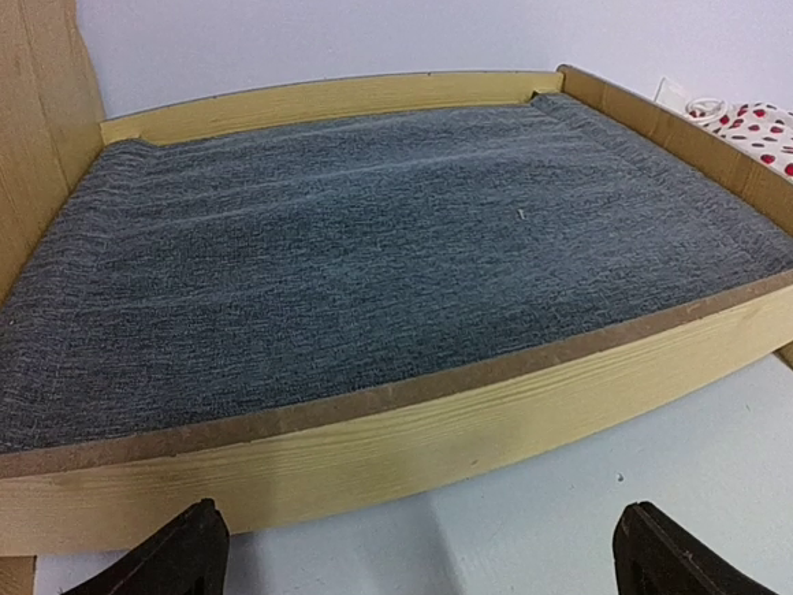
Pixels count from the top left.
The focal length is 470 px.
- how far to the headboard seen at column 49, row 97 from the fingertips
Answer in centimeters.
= 36.3
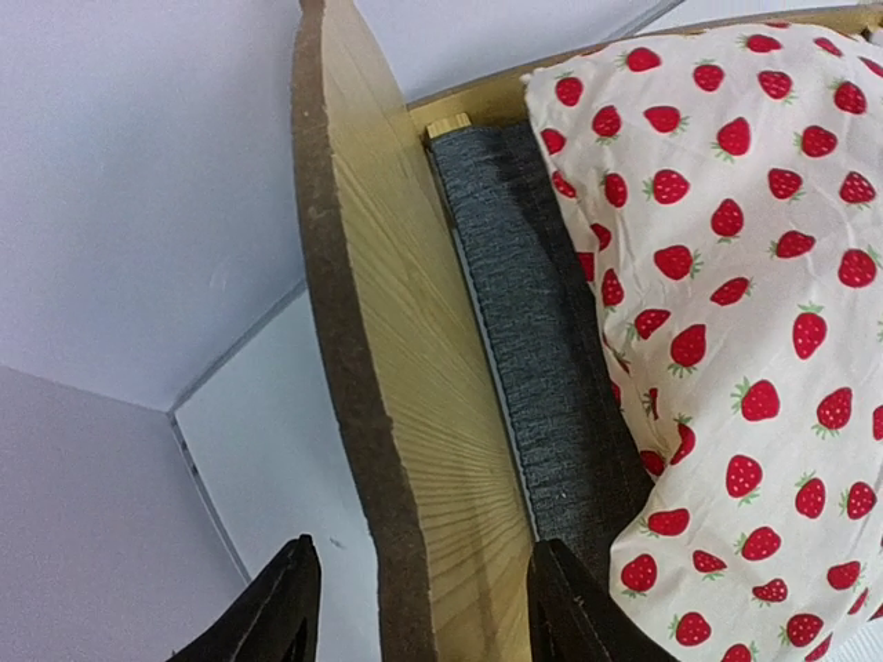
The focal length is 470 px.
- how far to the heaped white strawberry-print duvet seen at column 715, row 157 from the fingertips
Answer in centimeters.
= 19.3
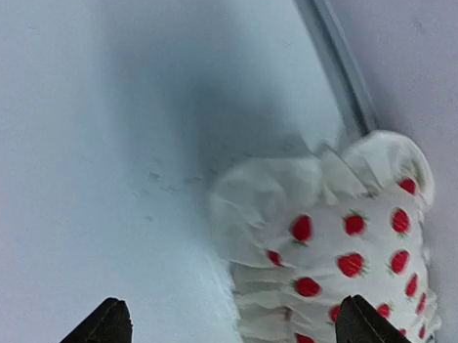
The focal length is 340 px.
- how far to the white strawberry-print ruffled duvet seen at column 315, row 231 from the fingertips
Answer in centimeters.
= 12.8
